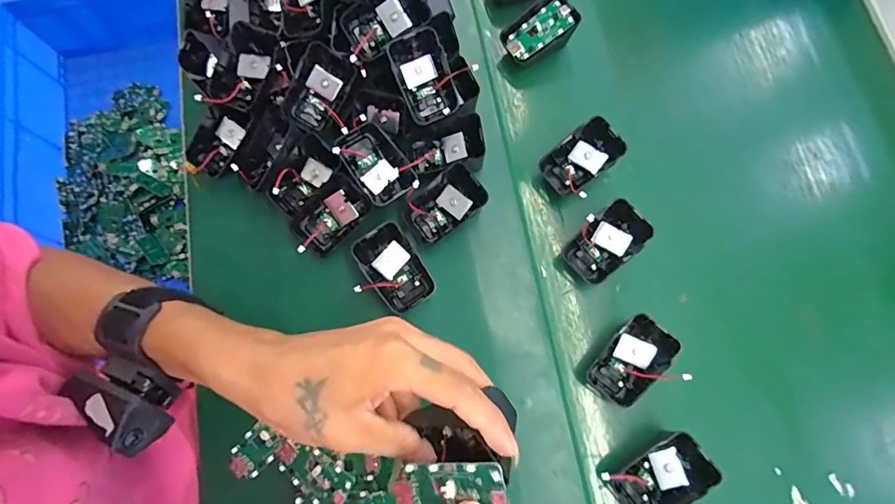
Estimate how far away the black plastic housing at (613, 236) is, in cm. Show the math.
Edges: (573, 273), (636, 210)
Actual span ~ 7.5 cm
Span in pixels = sqrt((636 - 573)**2 + (273 - 210)**2) = 89 px
Focal length ~ 460 px
Distance = focal length * actual span / span in pixels = 460 * 7.5 / 89 = 38.8 cm
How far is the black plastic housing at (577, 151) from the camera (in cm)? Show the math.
Edges: (549, 187), (613, 130)
Actual span ~ 7.5 cm
Span in pixels = sqrt((613 - 549)**2 + (187 - 130)**2) = 86 px
Distance = focal length * actual span / span in pixels = 460 * 7.5 / 86 = 40.1 cm
